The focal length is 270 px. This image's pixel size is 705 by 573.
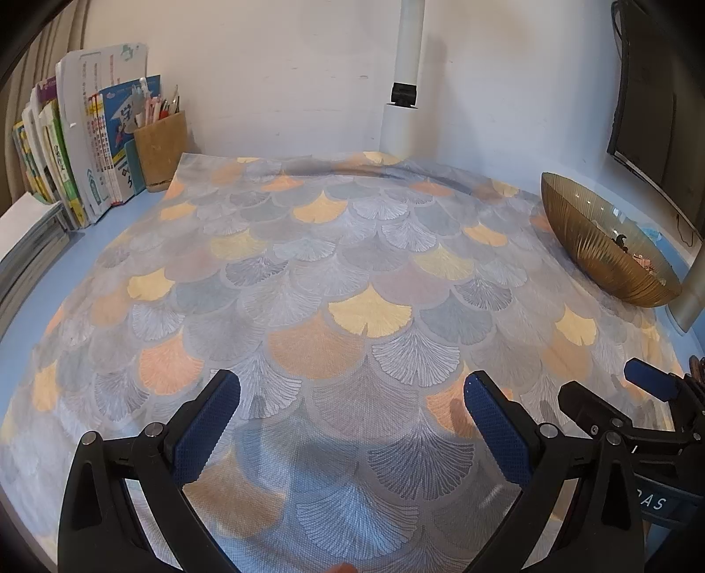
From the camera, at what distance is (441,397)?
0.14 metres

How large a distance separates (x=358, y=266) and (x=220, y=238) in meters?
0.14

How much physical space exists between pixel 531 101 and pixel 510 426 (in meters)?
0.48

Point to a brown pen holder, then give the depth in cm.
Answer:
[161,150], 30.4 cm

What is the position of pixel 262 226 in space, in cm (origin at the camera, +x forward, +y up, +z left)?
(25.7, 6.8, 8.7)

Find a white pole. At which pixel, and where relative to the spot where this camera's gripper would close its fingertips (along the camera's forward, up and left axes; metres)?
(403, 110), offset (0.140, 0.259, -0.066)

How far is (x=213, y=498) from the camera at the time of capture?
3.56 inches

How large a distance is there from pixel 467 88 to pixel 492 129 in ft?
0.26

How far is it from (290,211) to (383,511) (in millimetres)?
273

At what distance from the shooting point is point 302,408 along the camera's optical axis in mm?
133

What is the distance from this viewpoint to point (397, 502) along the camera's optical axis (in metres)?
0.10

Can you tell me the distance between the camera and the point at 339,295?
0.20 m

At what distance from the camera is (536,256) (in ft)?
0.83

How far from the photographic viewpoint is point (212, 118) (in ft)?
1.16

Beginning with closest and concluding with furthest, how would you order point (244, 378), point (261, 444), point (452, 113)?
point (261, 444) < point (244, 378) < point (452, 113)

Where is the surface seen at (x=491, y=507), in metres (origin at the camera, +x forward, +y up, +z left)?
(0.092, -0.108, -0.072)

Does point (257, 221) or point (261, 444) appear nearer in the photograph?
point (261, 444)

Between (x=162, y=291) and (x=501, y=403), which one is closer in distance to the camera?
(x=501, y=403)

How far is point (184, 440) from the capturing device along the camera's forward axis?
0.06 meters
